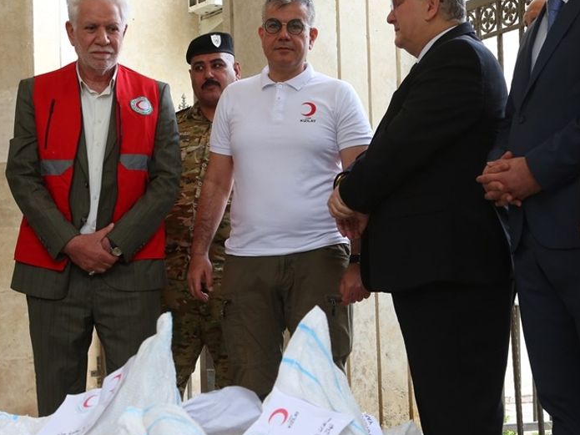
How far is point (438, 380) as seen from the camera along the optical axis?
305 centimetres

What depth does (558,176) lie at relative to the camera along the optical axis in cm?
270

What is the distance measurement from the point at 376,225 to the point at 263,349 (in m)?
0.84

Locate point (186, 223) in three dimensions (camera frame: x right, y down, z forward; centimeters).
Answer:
(-44, 2, 458)

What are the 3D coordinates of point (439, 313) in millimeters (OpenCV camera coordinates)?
(422, 271, 3067)

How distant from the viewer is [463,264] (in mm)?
3031

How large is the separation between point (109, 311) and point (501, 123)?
1486mm

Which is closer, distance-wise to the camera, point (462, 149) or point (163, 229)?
point (462, 149)

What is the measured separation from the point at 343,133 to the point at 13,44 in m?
4.26

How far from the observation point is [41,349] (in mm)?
3728

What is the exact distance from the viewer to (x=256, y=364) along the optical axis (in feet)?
12.5

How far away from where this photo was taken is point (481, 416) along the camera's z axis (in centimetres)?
298

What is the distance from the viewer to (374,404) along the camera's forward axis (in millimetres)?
5147

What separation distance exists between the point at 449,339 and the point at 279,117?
45.8 inches

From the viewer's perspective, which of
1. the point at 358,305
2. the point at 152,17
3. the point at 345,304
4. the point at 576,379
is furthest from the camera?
the point at 152,17

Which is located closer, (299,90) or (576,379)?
(576,379)

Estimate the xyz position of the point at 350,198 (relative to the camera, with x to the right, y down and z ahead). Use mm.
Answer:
(179, -56, 3201)

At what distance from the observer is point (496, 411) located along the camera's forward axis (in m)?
3.00

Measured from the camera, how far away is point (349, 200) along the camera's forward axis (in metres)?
3.21

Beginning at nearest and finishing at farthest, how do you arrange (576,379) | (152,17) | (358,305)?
1. (576,379)
2. (358,305)
3. (152,17)

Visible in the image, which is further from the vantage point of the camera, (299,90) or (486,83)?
(299,90)

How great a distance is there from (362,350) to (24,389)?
10.1 ft

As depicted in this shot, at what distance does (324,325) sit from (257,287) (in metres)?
2.04
